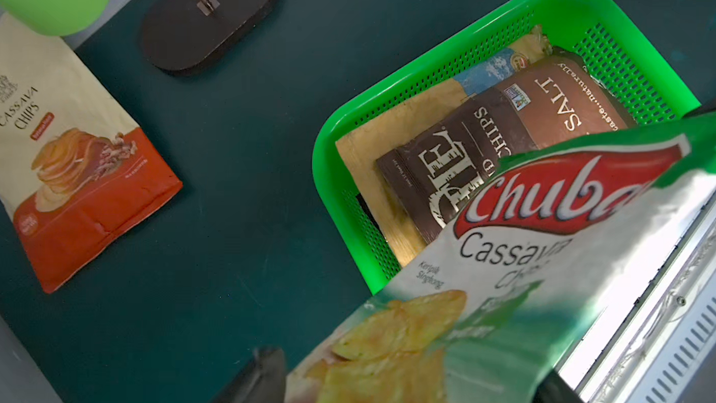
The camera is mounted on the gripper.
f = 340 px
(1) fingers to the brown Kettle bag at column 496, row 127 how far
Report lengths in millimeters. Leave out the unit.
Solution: 268
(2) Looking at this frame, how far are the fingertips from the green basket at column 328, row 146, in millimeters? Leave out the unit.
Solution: 280
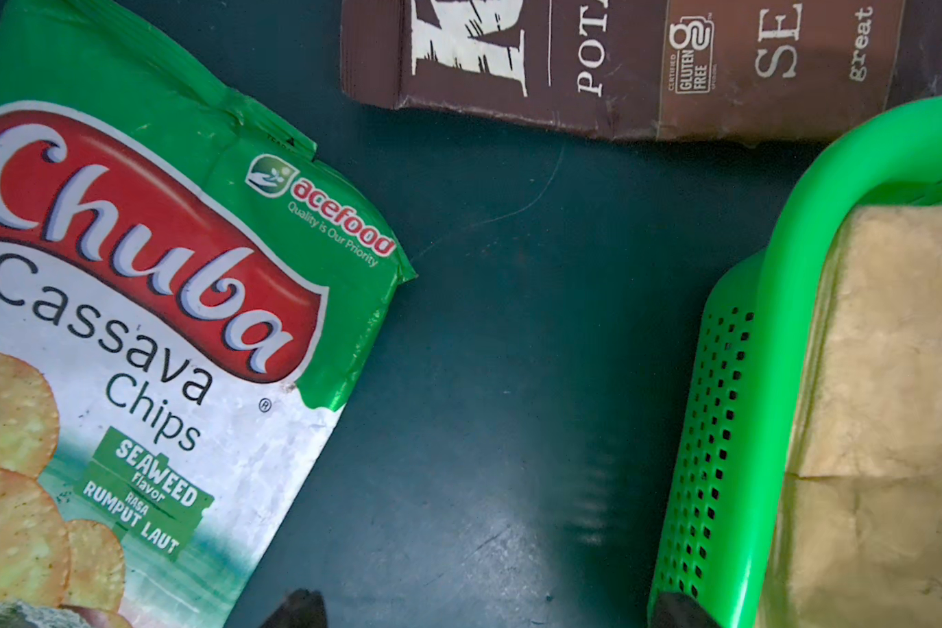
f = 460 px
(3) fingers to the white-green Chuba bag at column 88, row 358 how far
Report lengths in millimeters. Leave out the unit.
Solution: 185
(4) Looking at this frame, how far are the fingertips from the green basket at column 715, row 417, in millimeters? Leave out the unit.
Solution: 122
